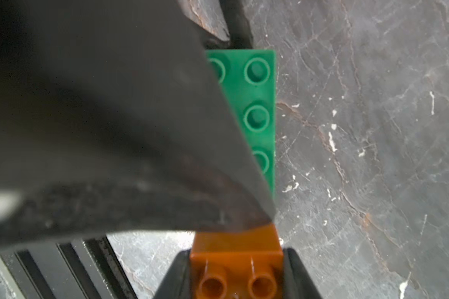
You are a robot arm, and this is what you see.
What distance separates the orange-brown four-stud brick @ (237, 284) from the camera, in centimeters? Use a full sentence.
The distance from the camera to the orange-brown four-stud brick @ (237, 284) is 8.2 cm.
